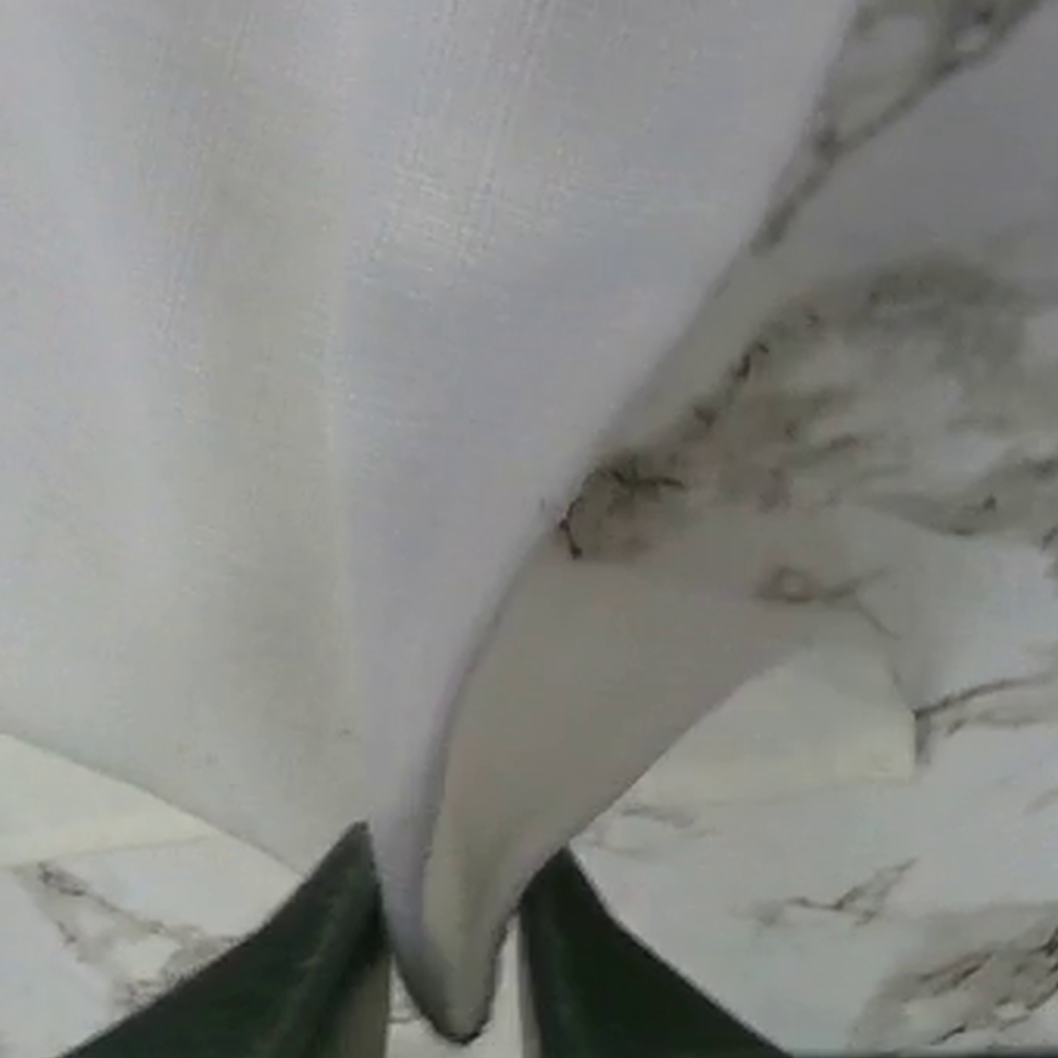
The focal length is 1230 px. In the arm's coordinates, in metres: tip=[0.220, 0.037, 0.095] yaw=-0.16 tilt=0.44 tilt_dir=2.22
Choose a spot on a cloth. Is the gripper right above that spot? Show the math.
Cloth: pixel (76, 365)
Where the gripper would land: (619, 553)
Offset right in the image ≈ -0.100 m
Offset up in the image ≈ 0.026 m
Image right, in the arm's axes = (cos(yaw), sin(yaw)) = (cos(-0.16), sin(-0.16)) = (0.987, -0.159)
Image up, in the arm's axes = (-sin(yaw), cos(yaw)) = (0.159, 0.987)
Move = offset right × image right + offset up × image up = -0.100 × (0.987, -0.159) + 0.026 × (0.159, 0.987) = (-0.095, 0.042) m
Target = tip + move = (0.220, 0.037) + (-0.095, 0.042) = (0.125, 0.079) m
Distance to move = √((-0.095)² + 0.042²) = 0.104 m
Lined up (within 0.02 m)? 0.104 ≥ 0.02, so no
